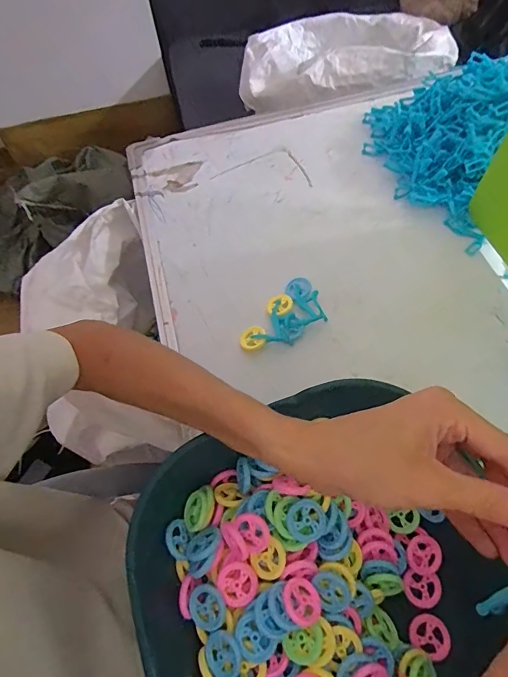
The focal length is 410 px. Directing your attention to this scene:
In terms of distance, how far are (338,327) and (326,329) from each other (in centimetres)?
1.3

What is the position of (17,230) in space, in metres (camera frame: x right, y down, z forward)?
(-0.667, -0.304, 1.145)

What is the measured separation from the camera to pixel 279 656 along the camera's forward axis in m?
0.287

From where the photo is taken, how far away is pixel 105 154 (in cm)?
112.8

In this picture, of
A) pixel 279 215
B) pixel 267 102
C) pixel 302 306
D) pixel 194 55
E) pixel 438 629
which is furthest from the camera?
pixel 194 55

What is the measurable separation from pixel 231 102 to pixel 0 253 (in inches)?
30.23

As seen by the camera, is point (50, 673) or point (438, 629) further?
point (438, 629)

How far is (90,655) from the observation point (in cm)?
30.5

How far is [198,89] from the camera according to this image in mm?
1016

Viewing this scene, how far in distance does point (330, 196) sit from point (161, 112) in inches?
35.29

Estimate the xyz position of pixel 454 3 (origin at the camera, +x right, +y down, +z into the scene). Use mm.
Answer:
(495, -829, 1005)

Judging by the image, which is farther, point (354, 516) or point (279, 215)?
point (279, 215)

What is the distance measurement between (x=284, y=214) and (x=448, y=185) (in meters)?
0.200

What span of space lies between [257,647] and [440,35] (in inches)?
35.84

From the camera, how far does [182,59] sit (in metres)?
1.071

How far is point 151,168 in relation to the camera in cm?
57.3

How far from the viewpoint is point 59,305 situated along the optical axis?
1.498ft

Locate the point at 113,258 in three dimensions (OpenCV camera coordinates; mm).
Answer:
(-185, -105, 537)

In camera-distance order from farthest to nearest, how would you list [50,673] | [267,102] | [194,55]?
[194,55] > [267,102] > [50,673]

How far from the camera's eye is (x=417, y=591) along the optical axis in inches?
12.95

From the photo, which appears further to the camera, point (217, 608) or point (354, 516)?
point (354, 516)

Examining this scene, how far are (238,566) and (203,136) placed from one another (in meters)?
0.549

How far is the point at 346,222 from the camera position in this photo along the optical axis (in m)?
0.512
